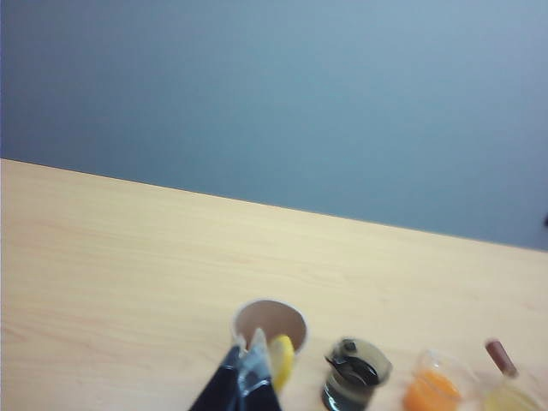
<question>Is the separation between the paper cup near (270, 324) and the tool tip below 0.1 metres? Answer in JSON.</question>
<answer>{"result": false}</answer>
